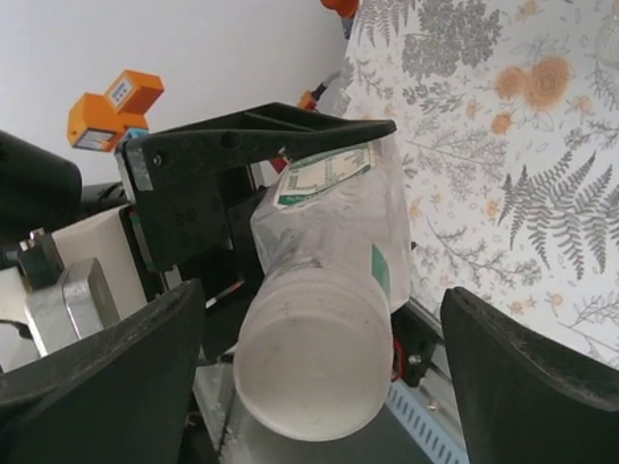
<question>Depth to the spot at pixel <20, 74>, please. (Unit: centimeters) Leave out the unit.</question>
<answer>65.5</answer>
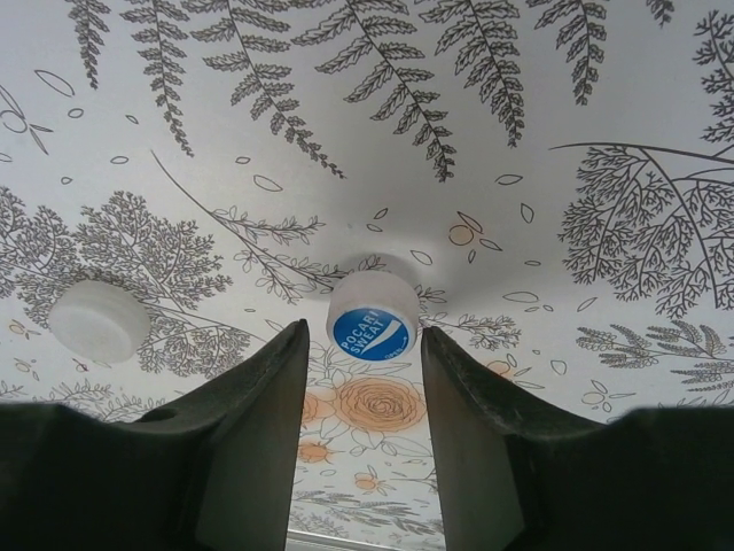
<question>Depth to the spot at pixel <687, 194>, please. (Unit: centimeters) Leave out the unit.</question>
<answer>11.9</answer>
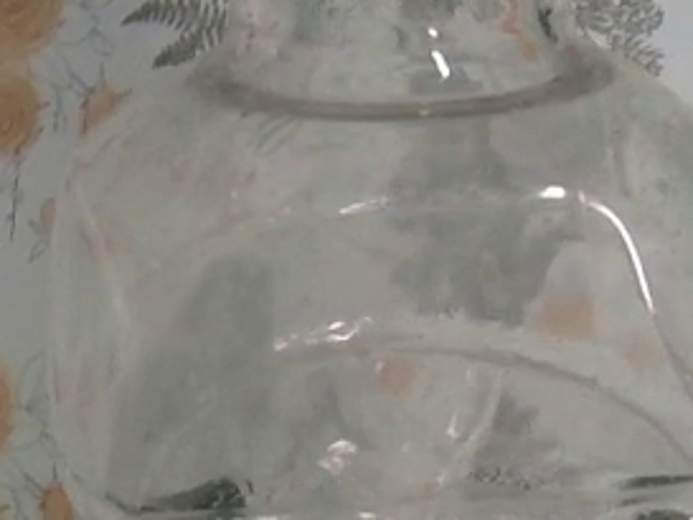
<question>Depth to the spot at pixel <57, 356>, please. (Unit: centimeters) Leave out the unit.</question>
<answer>36.0</answer>
